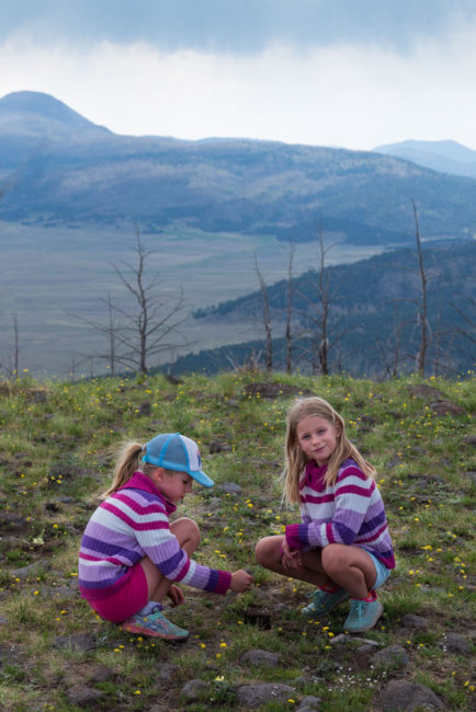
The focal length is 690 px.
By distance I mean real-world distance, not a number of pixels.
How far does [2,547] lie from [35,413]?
381 cm

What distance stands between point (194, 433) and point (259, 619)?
429 centimetres

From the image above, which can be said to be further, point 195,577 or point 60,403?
point 60,403

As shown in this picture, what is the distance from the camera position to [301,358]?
781 inches

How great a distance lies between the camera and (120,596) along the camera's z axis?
144 inches

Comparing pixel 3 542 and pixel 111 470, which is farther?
pixel 111 470

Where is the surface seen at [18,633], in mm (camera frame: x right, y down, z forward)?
(-1241, 1569, 3902)

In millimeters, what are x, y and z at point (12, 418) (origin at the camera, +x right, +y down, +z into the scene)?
(-2813, 787, 8633)

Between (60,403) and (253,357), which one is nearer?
(60,403)

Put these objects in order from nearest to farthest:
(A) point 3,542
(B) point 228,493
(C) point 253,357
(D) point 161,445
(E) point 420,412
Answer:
(D) point 161,445
(A) point 3,542
(B) point 228,493
(E) point 420,412
(C) point 253,357

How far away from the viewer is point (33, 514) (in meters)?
5.96

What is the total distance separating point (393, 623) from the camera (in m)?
4.07

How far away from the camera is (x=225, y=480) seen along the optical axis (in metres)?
6.86

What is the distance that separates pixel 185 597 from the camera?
4.52 meters

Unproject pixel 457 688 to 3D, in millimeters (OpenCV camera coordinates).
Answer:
(1066, 1614, 3354)

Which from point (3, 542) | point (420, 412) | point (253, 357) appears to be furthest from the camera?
point (253, 357)

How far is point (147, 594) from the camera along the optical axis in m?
3.71

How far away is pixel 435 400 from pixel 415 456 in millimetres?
1828

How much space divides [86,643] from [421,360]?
11919 mm

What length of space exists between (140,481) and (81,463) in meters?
3.82

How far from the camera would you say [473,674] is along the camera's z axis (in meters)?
3.49

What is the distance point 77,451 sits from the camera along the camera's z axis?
308 inches

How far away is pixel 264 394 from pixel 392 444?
2.38 m
